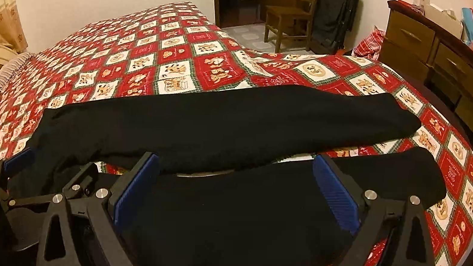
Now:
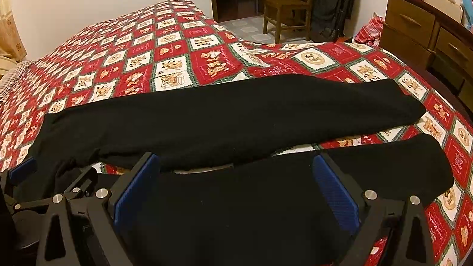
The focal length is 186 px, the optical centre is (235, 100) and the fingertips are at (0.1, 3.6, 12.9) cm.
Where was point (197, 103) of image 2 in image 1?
[201, 109]
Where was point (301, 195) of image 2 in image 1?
[300, 200]
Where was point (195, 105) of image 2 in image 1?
[199, 110]
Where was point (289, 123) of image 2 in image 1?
[289, 132]
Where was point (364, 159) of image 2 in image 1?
[361, 168]
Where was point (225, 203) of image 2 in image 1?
[226, 207]
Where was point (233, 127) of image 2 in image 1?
[236, 134]
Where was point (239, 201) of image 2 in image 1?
[239, 205]
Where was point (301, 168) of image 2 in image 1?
[301, 174]
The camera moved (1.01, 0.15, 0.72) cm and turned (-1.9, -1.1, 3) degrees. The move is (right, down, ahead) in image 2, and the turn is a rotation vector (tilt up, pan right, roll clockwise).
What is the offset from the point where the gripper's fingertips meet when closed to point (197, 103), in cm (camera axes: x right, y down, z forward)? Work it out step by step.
Same point in image 1: (201, 109)
Lens distortion: small
With the camera's turn undone = (201, 109) rotated by (1.9, 1.1, -3) degrees = (205, 104)
Parallax in x = 205 − 197 = 8 px, too small to triangulate
Estimated depth ≈ 28.3 cm
Right of the camera = (x − centre x) × depth ÷ focal length = (197 − 235) × 28.3 ÷ 186 = -5.8 cm
Down from the camera = (y − centre y) × depth ÷ focal length = (103 − 100) × 28.3 ÷ 186 = 0.5 cm
Offset = (right, down, depth) − fingertips = (-5.8, 0.5, 28.3) − (0.1, 3.6, 12.9) = (-5.9, -3.1, 15.4) cm
Between the fingers? no
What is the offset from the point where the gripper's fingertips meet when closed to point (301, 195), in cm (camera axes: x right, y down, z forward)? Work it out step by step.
Same point in image 1: (300, 200)
Lens distortion: too large to triangulate
Estimated depth ≈ 16.4 cm
Right of the camera ≈ 6.8 cm
Down from the camera ≈ 9.7 cm
Offset = (right, down, depth) − fingertips = (6.8, 9.7, 16.4) − (0.1, 3.6, 12.9) = (6.7, 6.1, 3.5) cm
Between the fingers? no
